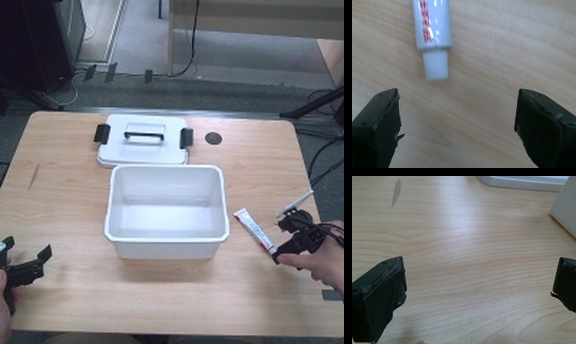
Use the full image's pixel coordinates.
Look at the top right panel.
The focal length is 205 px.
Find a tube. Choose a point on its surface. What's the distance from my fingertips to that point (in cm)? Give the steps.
Where the fingertips would meet: pixel (457, 103), depth ≈ 11.2 cm
Tube: pixel (433, 25), depth ≈ 11.0 cm
Forward = object depth − fingertip depth = 11.0 − 11.2 = -0.2 cm
Right of the fingertips ≈ -1.3 cm
Down from the fingertips ≈ -4.2 cm
Distance = √(forward² + right² + down²) = √((-0.2)² + (-1.3)² + (-4.2)²) = 4.4 cm
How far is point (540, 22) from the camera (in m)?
0.128
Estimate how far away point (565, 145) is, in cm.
6.7
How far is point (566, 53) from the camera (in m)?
0.132
